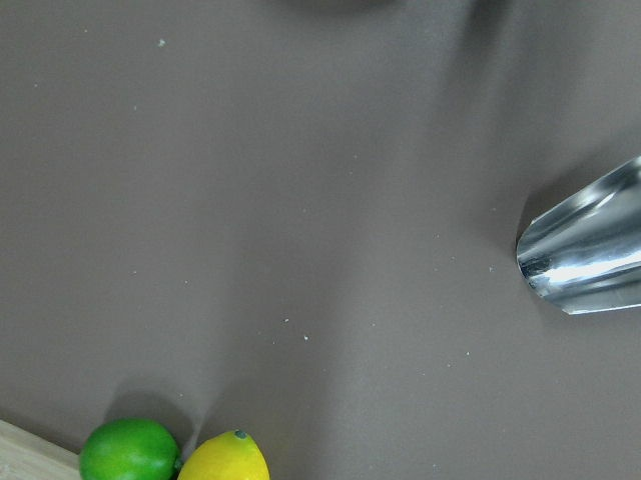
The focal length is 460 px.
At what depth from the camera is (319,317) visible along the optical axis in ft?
1.124

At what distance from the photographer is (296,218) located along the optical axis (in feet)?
1.121

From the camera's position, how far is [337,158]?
337mm

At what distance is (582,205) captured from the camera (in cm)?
30.5

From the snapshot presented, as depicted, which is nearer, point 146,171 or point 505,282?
point 505,282

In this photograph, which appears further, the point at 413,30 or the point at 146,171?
the point at 146,171

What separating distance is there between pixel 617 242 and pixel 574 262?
0.028 meters

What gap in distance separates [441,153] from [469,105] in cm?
3.8

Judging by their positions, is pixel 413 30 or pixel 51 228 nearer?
pixel 413 30

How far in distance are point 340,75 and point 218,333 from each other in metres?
0.212

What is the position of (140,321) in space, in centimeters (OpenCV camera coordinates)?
(-14.0, 6.4, 35.7)

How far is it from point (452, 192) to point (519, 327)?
107 mm

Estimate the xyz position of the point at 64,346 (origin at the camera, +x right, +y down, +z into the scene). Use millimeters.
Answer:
(-203, 85, 365)

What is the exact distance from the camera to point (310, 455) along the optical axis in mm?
347

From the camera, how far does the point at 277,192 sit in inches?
13.48

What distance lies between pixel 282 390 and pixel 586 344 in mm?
219

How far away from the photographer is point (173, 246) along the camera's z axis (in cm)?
35.2

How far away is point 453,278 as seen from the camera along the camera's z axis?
0.331 m

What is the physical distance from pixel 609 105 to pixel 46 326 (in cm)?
44.8

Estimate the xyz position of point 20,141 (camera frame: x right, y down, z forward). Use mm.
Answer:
(-237, -76, 363)

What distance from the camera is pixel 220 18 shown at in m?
0.343
